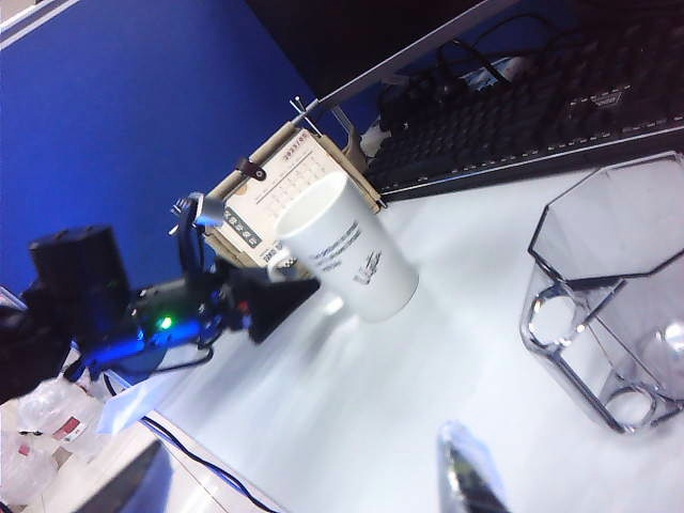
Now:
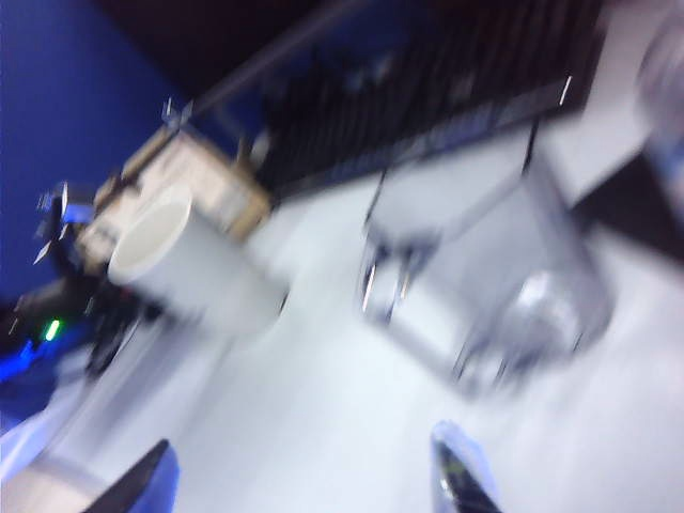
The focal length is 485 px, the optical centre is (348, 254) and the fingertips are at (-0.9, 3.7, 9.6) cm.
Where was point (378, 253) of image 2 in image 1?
[546, 287]
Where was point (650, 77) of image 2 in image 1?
out of view
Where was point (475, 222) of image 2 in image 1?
[659, 269]
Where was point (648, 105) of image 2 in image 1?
out of view
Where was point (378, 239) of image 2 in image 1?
[549, 275]
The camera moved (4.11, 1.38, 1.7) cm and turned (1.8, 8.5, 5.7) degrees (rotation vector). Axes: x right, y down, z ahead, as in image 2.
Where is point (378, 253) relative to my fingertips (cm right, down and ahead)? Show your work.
Match in image 1: (546, 287)
Lens distortion: small
Without the rotation = (546, 287) rotated by (-1.8, -8.5, -5.7) degrees = (470, 285)
Shift in x = 470 - 378 = 92 px
Pixels from centre = 470 - 348 = 122 px
Depth = (focal length · move right - pixels from centre · move ahead) / shift = (485 · 4.11 - 122 · 1.7) / 92 = (1993.35 - 207.4) / 92 = 1785.95 / 92 = 19.4 cm
Right of the camera = (x - centre x) · depth / focal length = (378 - 348) · 19.4 / 485 = 1.2 cm
Down from the camera = (y - centre y) · depth / focal length = (253 - 254) · 19.4 / 485 = 0.0 cm
Offset = (right, down, depth) - fingertips = (1.2, 0.0, 19.4) - (-0.9, 3.7, 9.6) = (2.1, -3.7, 9.8) cm
Between the fingers? no
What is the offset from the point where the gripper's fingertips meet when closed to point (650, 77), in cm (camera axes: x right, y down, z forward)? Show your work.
Match in image 1: out of view, so can't triangulate
Estimated depth ≈ 18.2 cm
Right of the camera = (x - centre x) · depth / focal length = (650 - 348) · 18.2 / 485 = 11.3 cm
Down from the camera = (y - centre y) · depth / focal length = (77 - 254) · 18.2 / 485 = -6.6 cm
Offset = (right, down, depth) - fingertips = (11.3, -6.6, 18.2) - (-0.9, 3.7, 9.6) = (12.2, -10.3, 8.6) cm
Between the fingers? no
